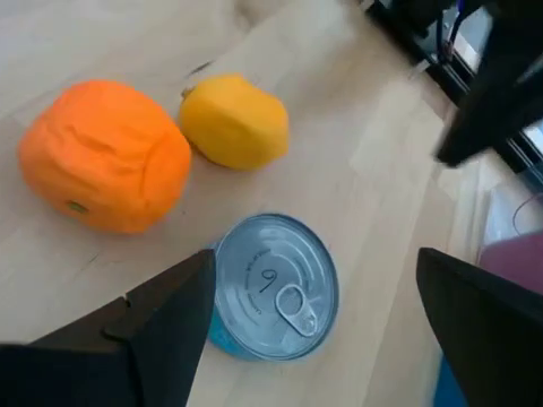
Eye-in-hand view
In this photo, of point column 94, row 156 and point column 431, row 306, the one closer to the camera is point column 431, row 306.
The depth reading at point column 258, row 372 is 8.8 inches.
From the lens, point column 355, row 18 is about 17.1 inches away.
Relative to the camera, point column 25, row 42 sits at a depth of 8.6 inches.
